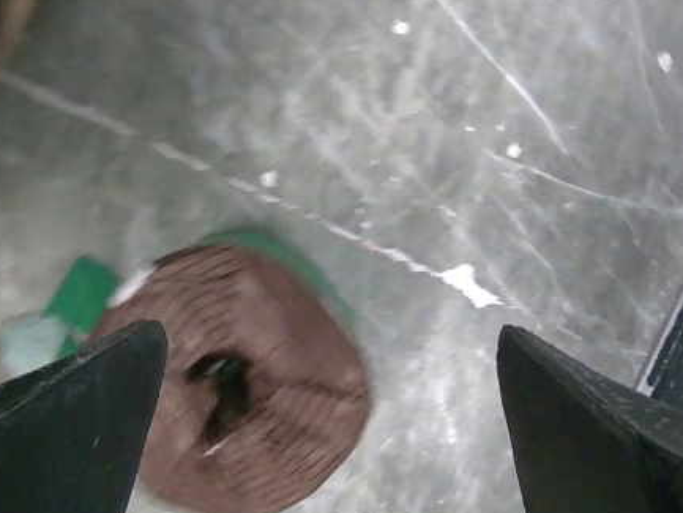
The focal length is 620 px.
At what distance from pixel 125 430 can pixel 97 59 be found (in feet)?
0.85

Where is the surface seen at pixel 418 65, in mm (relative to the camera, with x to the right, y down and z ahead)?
(44, -107, 348)

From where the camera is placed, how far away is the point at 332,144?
34.7 centimetres

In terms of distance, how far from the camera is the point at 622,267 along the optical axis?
0.37 m

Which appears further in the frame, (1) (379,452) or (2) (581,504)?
(1) (379,452)

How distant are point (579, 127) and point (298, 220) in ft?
0.57

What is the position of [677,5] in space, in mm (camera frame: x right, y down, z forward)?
(199, -148, 359)

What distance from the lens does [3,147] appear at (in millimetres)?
331

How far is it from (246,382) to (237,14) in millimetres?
204

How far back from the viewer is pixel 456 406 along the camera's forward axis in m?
0.37

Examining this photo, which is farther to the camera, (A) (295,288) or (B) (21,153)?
(B) (21,153)

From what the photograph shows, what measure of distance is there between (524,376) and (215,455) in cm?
14.5

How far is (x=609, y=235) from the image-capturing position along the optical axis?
368mm

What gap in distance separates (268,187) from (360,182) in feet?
0.17

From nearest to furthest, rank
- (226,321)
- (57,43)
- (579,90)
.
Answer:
(226,321) < (57,43) < (579,90)

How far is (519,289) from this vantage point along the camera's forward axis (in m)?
0.36

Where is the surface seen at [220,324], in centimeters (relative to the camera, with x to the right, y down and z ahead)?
(-4.6, 2.6, 23.6)

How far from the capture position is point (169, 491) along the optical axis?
0.24 meters

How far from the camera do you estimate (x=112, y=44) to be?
1.089 ft

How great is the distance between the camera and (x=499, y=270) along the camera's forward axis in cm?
36.3

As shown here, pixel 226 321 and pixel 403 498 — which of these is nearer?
pixel 226 321

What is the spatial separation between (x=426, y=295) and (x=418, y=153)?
0.08 metres

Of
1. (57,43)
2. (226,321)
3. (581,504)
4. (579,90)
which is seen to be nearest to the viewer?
(581,504)
